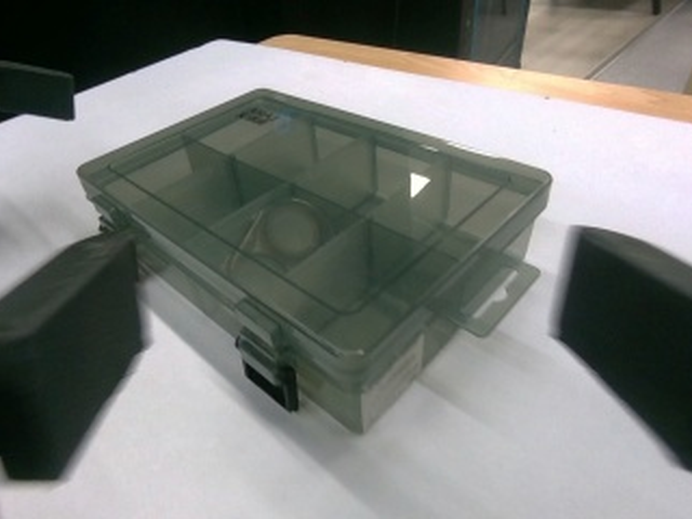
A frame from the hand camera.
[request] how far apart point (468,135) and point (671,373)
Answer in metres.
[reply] Around 0.287 metres, point to point.
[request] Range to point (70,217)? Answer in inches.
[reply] Around 11.6 inches.
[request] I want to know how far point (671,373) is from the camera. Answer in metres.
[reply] 0.072 metres or so.
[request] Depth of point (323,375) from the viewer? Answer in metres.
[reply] Maybe 0.156 metres.
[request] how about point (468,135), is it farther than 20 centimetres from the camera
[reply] yes
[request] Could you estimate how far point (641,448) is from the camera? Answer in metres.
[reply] That's 0.162 metres.
